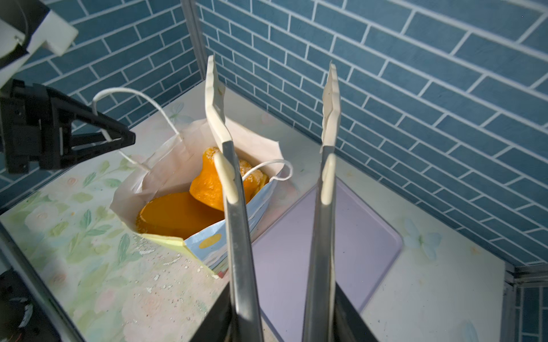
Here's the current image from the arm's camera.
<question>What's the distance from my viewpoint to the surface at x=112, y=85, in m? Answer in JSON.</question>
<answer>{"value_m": 0.586}</answer>
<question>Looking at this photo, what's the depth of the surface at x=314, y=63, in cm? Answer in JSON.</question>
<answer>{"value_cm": 49.5}</answer>
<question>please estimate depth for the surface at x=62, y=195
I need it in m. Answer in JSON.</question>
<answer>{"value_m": 0.515}</answer>
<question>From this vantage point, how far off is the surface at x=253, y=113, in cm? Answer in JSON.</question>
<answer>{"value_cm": 72.0}</answer>
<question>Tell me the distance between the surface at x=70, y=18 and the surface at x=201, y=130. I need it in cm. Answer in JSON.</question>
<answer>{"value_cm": 46.7}</answer>
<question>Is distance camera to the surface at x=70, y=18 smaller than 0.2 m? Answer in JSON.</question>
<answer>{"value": false}</answer>
